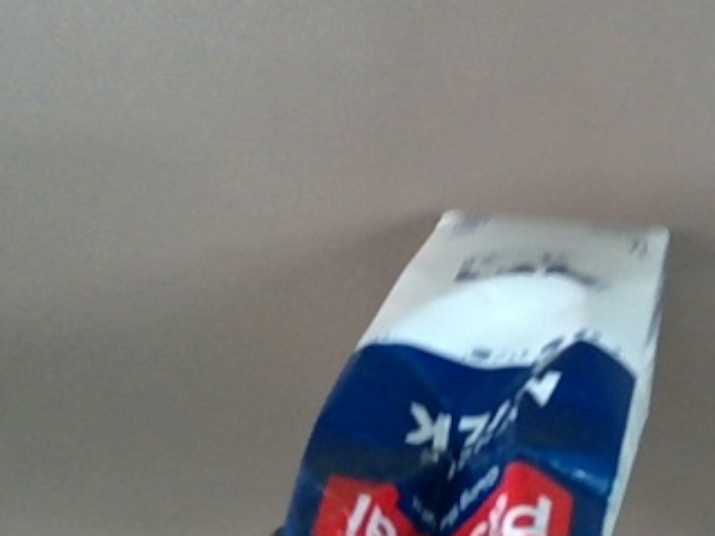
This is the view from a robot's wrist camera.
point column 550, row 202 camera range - 11.6 inches
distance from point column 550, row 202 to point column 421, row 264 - 4.1 inches
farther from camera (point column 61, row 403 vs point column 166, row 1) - point column 61, row 403
